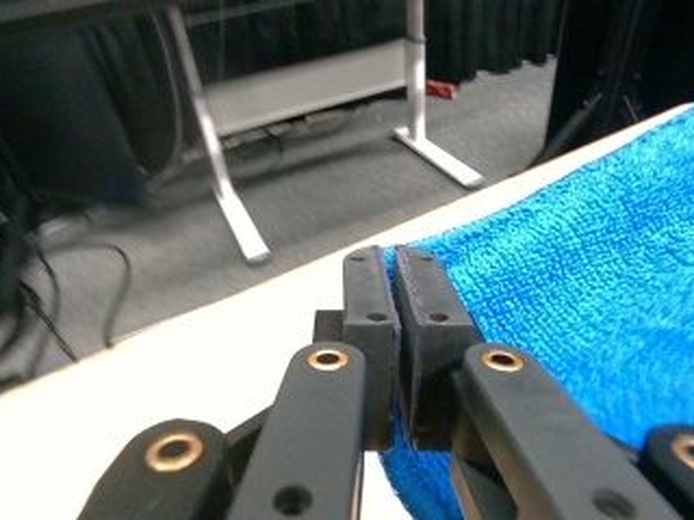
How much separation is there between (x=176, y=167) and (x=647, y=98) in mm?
1532

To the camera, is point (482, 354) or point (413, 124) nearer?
point (482, 354)

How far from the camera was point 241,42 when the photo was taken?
171.6cm

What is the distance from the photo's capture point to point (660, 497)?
1.90 inches

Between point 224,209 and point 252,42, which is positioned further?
point 252,42

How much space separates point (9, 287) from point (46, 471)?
1.234 meters

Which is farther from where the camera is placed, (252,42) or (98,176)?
(252,42)

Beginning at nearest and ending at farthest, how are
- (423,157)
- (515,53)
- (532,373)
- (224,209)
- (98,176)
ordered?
(532,373) → (98,176) → (224,209) → (423,157) → (515,53)

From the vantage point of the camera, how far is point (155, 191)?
1.722 meters

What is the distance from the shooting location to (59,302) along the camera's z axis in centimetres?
131.7

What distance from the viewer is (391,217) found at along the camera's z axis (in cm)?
149.2

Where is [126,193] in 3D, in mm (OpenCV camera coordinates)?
(-645, -194, 1367)

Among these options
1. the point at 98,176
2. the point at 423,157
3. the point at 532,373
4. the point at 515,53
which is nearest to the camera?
the point at 532,373

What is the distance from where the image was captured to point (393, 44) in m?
1.594

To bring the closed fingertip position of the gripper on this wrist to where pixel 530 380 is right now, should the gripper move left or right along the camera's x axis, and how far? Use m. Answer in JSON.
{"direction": "right", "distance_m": 0.018}

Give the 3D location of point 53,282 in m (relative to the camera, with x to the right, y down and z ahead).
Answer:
(-0.872, 0.067, 1.378)

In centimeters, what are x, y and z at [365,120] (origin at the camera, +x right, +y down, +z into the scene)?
(7.8, -59.8, 201.6)

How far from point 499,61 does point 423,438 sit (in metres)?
2.455

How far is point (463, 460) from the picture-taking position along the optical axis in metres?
0.074

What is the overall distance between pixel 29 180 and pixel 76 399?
1596 mm

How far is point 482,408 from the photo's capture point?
0.065 meters

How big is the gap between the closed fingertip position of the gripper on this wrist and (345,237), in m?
1.326

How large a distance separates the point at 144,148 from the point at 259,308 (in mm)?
1635

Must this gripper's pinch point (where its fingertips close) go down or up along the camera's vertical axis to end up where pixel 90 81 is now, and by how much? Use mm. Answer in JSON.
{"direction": "up", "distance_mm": 452}

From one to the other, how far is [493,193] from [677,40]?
113.5 centimetres

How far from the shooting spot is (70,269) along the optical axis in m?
1.425

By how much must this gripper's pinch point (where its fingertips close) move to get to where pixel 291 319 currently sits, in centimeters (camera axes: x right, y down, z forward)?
(-4.6, 3.3, 21.0)
